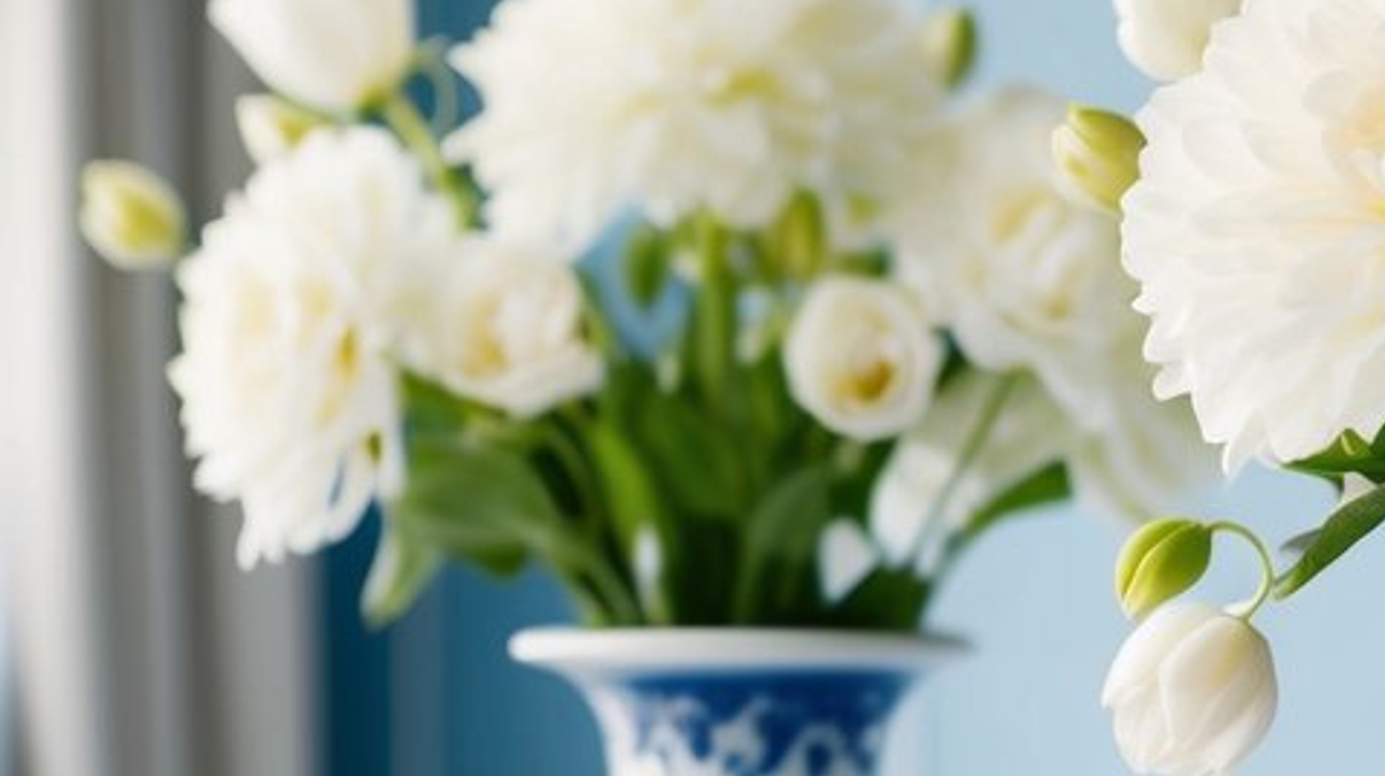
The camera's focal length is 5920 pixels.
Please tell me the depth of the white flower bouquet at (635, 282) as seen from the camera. about 140.9cm
